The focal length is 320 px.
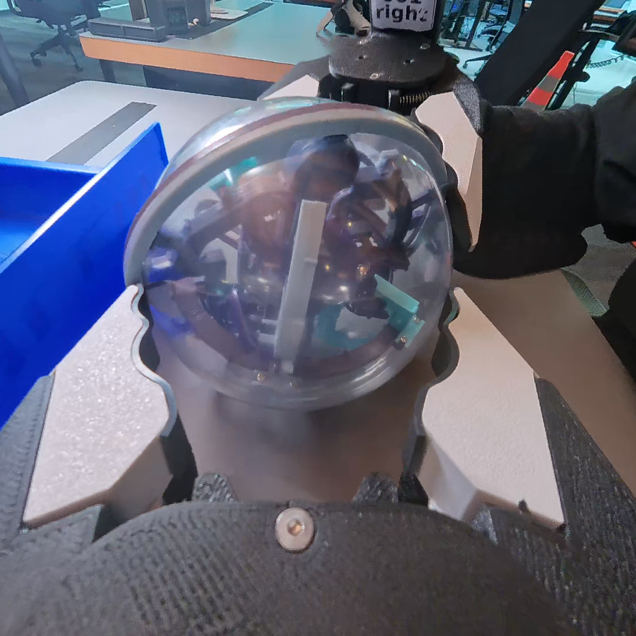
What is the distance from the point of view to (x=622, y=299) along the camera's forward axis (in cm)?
28.6

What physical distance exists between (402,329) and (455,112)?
131 mm

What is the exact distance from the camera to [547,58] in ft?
2.694

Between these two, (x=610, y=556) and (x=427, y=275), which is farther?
(x=427, y=275)

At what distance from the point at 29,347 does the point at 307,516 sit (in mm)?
176

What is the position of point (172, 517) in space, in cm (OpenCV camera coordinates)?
(-2.3, 3.2, 5.1)

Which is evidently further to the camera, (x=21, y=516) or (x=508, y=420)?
(x=508, y=420)

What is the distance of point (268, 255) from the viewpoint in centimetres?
11.7

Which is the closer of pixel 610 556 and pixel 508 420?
pixel 610 556

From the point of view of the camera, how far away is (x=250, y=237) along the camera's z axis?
0.115m

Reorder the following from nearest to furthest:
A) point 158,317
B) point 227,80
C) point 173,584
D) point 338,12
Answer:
1. point 173,584
2. point 158,317
3. point 227,80
4. point 338,12

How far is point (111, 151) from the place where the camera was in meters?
0.416

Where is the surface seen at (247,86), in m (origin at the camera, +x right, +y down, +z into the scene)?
(-0.144, -0.466, 0.625)

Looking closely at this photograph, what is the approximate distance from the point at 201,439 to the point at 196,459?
0.012 metres

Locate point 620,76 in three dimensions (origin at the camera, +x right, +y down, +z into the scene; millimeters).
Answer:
(3304, -2661, 3706)

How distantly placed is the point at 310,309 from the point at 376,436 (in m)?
0.123

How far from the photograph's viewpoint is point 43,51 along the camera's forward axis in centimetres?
285.1

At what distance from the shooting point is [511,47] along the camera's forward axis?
103.7 cm

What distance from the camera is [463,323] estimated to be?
106 mm

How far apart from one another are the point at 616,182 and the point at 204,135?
0.376 metres

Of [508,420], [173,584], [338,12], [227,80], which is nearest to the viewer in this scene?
[173,584]

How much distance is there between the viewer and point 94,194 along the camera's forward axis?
18.2 cm
